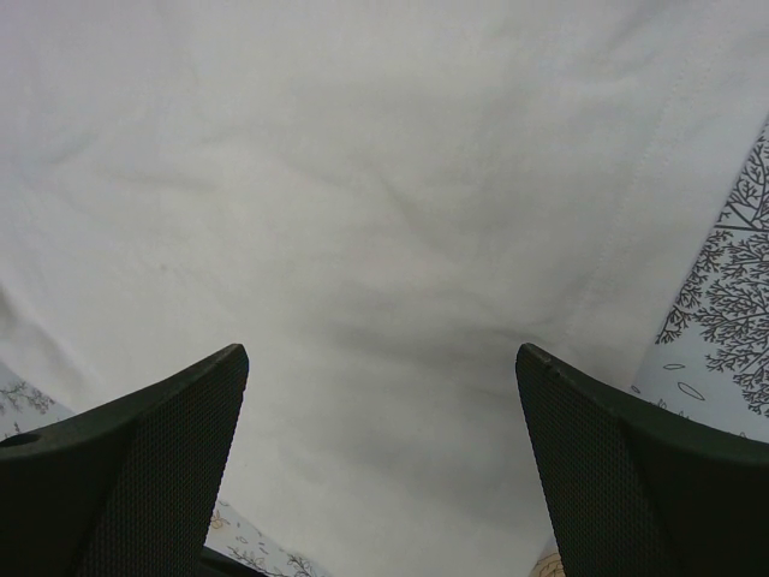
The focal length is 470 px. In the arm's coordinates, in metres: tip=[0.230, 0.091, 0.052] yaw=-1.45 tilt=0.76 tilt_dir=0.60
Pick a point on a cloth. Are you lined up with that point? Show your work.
Cloth: at (375, 192)
Where the gripper would land, going straight down: (425, 321)
Gap right in the image ≈ -0.021 m
Gap up in the image ≈ 0.050 m
Image right, in the arm's axes = (cos(yaw), sin(yaw)) = (cos(-1.45), sin(-1.45)) = (0.121, -0.993)
Image up, in the arm's axes = (-sin(yaw), cos(yaw)) = (0.993, 0.121)
Move = gap right × image right + gap up × image up = -0.021 × (0.121, -0.993) + 0.050 × (0.993, 0.121) = (0.047, 0.027) m
New position = tip + move = (0.230, 0.091) + (0.047, 0.027) = (0.277, 0.118) m
Length of the move = √(0.047² + 0.027²) = 0.054 m
Lined up (within 0.02 m)? 0.054 ≥ 0.02, so no
